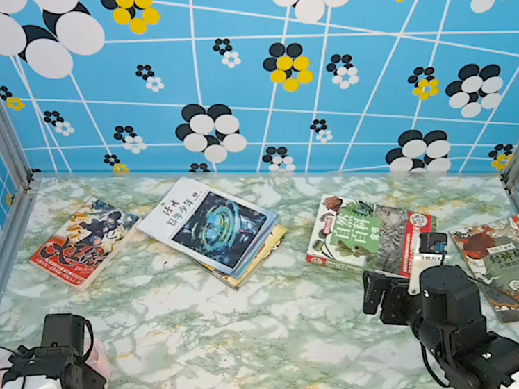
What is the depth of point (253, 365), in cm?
92.8
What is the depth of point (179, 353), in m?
0.945
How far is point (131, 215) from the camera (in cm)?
112.5
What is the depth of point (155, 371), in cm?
92.4
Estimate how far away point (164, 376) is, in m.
0.918
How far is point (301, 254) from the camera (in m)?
1.079
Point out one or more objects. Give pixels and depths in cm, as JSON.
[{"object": "white book with galaxy cover", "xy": [224, 232], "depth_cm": 110.1}, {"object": "yellow Chinese history picture book", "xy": [235, 280], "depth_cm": 102.8}, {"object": "red manga book", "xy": [87, 242], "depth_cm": 108.5}]
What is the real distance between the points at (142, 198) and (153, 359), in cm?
40.1
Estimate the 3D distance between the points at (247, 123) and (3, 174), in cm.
58.3
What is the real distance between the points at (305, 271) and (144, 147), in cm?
47.8
